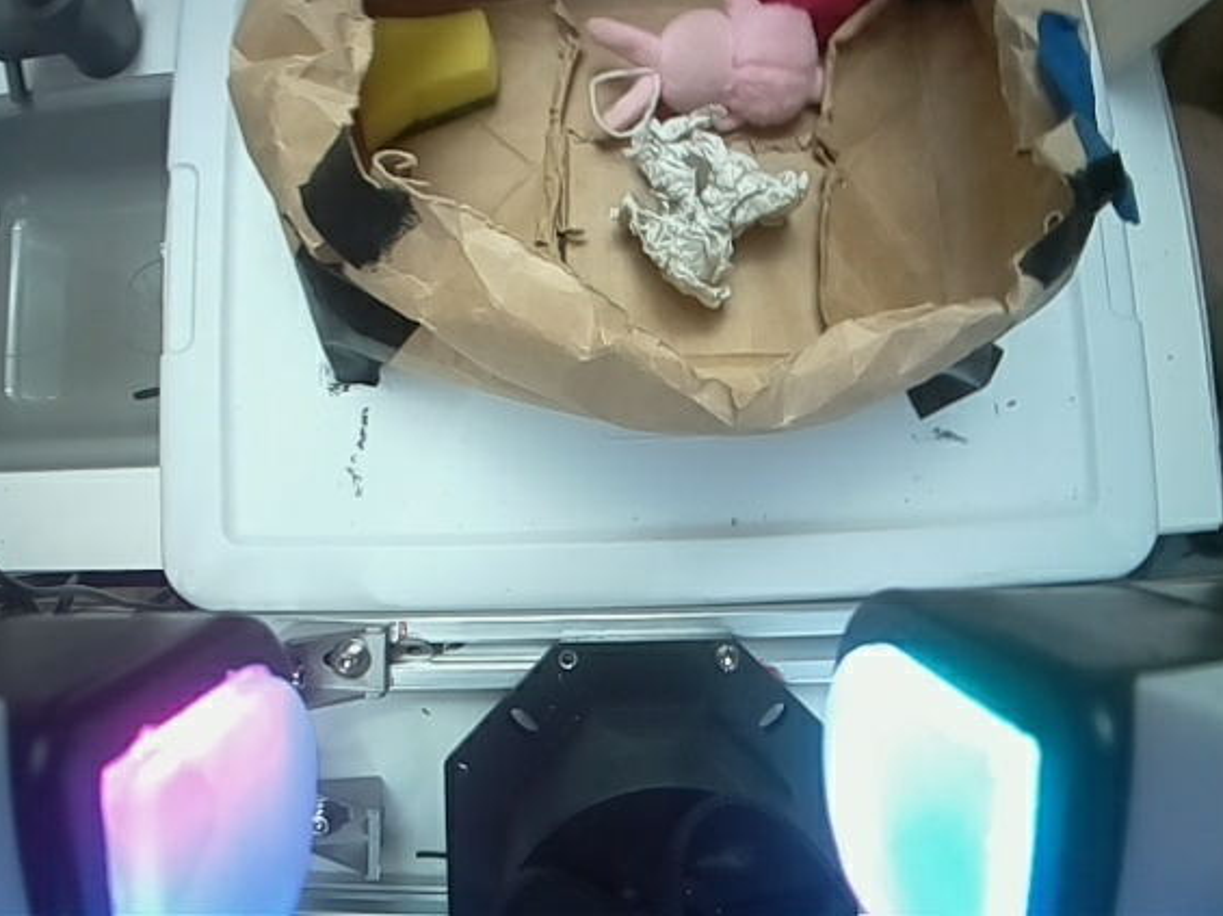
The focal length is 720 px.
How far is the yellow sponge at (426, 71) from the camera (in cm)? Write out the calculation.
True size: about 3.9 cm
Edges: (422, 17), (431, 123)
Size in pixels = sqrt((431 - 422)^2 + (123 - 17)^2) = 106 px
Depth = focal length * true size / size in pixels = 720 * 3.9 / 106 = 26.5 cm
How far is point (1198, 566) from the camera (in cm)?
27.3
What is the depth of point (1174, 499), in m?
0.274
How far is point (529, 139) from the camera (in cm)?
29.4
